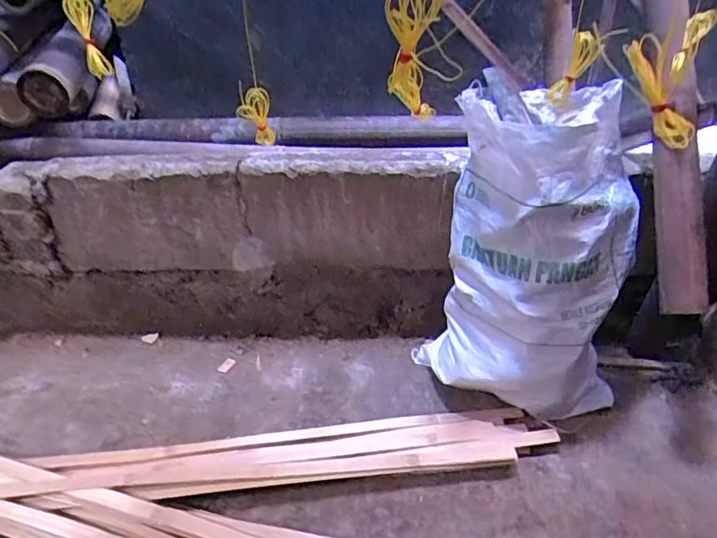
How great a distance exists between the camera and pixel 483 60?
102.0 cm

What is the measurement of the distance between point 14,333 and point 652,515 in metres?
1.121

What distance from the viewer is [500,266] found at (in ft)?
2.593

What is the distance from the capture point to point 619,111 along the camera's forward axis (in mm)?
779

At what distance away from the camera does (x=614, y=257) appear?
798 mm

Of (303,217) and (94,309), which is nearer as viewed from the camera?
(303,217)

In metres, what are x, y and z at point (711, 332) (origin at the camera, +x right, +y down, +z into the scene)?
(0.609, 0.109, 0.962)

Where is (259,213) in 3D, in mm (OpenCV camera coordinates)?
(-166, -94, 938)

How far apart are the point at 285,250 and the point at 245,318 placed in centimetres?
16.3

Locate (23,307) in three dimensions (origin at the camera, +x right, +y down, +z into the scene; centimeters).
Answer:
(-62.9, 7.2, 105.0)

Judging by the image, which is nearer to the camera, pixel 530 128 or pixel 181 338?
pixel 530 128

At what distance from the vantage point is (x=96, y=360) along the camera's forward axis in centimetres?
102.1

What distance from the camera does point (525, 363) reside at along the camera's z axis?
79.7cm

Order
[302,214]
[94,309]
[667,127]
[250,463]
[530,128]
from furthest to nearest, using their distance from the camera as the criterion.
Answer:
[94,309] > [302,214] > [250,463] > [530,128] > [667,127]

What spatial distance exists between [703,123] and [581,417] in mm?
470

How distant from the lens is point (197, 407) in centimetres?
93.2

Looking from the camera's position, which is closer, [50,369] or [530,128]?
[530,128]

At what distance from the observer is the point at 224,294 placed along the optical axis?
1020 mm

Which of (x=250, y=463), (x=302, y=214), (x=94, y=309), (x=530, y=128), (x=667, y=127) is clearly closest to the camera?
(x=667, y=127)

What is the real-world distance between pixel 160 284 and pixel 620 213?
77.2cm

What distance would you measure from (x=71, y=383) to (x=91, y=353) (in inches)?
3.00

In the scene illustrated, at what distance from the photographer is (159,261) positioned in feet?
3.252

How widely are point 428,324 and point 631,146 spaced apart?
45.2 centimetres
